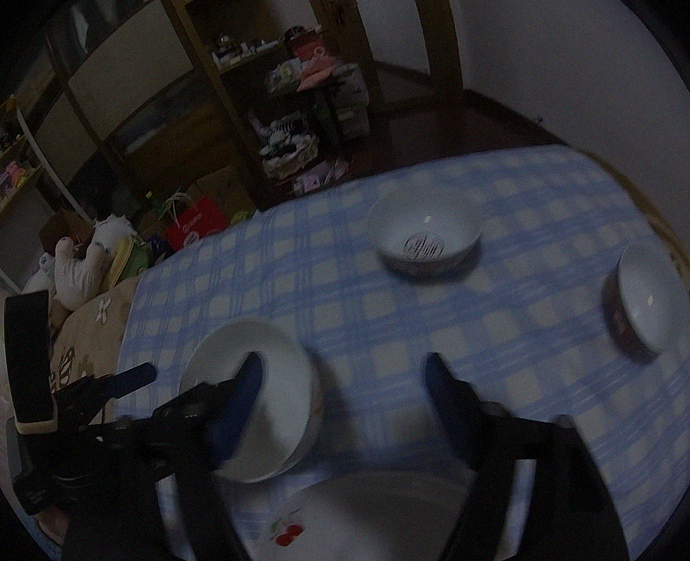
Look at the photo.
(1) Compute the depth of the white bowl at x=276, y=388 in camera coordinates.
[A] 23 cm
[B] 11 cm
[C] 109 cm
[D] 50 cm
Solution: [A]
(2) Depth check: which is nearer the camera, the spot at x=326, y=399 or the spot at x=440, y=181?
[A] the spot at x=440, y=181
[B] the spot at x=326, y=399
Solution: [B]
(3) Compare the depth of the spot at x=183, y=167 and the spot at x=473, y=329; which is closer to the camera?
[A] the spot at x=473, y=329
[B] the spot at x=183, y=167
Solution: [A]
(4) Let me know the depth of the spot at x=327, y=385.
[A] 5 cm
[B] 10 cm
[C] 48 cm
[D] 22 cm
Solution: [D]
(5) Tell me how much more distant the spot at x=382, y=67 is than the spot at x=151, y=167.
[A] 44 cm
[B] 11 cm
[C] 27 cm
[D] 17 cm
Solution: [A]
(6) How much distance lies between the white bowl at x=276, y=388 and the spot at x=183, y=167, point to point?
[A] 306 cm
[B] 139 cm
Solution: [B]
